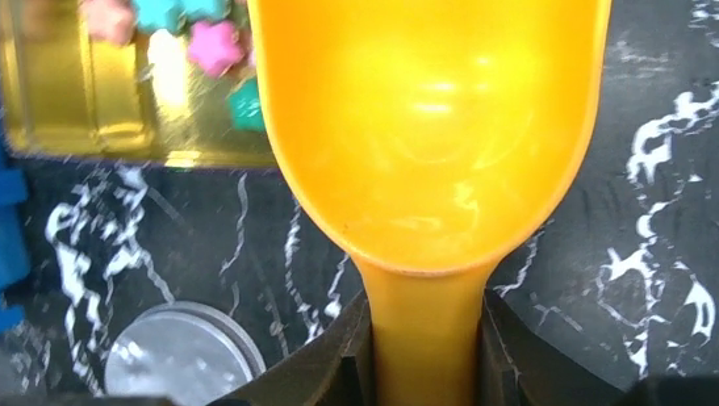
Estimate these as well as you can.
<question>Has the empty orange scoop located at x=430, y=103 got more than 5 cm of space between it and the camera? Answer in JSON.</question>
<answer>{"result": true}</answer>
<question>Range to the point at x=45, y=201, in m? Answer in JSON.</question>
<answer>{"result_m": 0.313}</answer>
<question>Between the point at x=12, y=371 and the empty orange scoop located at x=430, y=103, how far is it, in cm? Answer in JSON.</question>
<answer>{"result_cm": 32.4}</answer>
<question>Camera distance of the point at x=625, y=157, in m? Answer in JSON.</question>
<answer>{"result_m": 0.232}</answer>
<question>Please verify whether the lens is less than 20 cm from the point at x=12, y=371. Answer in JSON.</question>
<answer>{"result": false}</answer>
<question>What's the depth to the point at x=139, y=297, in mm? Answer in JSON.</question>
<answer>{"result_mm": 307}</answer>
